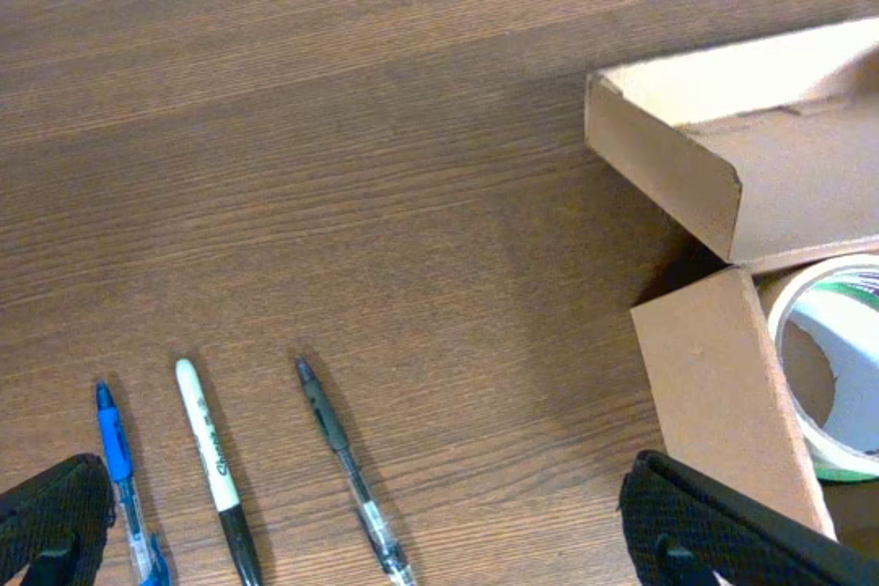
[request] From fingertips to the blue pen, what's the distance?
[reply] 25.1 cm
